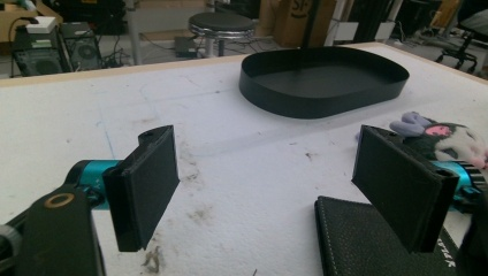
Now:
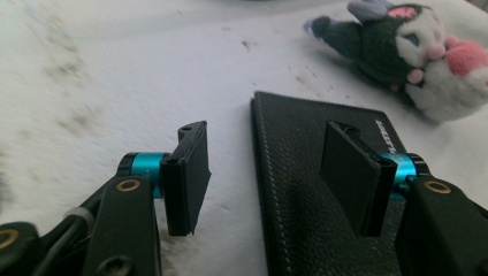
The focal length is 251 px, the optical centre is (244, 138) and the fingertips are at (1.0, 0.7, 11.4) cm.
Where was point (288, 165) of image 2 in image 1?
[347, 257]
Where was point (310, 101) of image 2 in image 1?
[363, 204]
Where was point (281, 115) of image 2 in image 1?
[339, 215]
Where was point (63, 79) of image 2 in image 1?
[189, 185]
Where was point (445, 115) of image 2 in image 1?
out of view
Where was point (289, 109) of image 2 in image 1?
[346, 211]
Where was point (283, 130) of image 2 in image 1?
[342, 228]
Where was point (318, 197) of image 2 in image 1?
out of view
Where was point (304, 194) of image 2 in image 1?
out of view
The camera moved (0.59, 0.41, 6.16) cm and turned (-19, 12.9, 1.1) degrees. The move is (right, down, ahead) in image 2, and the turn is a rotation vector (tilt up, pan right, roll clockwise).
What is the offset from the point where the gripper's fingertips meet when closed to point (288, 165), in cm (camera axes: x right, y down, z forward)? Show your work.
In image 1: (347, 257)
Lens distortion: small
Without the rotation = (347, 257) rotated by (19, -12.9, -1.1) degrees = (280, 161)
Parallax in x = 280 - 288 = -8 px, too small to triangulate
Estimated depth ≈ 12.5 cm
Right of the camera = (x - centre x) · depth / focal length = (288 - 244) · 12.5 / 251 = 2.2 cm
Down from the camera = (y - centre y) · depth / focal length = (165 - 138) · 12.5 / 251 = 1.3 cm
From the fingertips = (right, down, depth) - fingertips = (2.2, 1.3, 12.5) - (1.0, 0.7, 11.4) = (1.2, 0.6, 1.1) cm
Would the fingertips close on that exact spot? maybe
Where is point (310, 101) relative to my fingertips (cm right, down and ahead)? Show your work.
In image 1: (363, 204)
Lens distortion: small
Without the rotation = (363, 204) rotated by (19, -12.9, -1.1) degrees = (297, 116)
Parallax in y = 116 - 101 = 15 px
Pixels from centre = 116 - 138 = -22 px
Depth = (focal length · move down - pixels from centre · move ahead) / parallax = (251 · 0.41 - (-22) · 6.16) / 15 = (102.91 - (-135.52)) / 15 = 238.43 / 15 = 15.9 cm
Right of the camera = (x - centre x) · depth / focal length = (310 - 244) · 15.9 / 251 = 4.2 cm
Down from the camera = (y - centre y) · depth / focal length = (101 - 138) · 15.9 / 251 = -2.3 cm
From the fingertips = (right, down, depth) - fingertips = (4.2, -2.3, 15.9) - (1.0, 0.7, 11.4) = (3.2, -3.0, 4.5) cm
Would the fingertips close on that exact spot? no
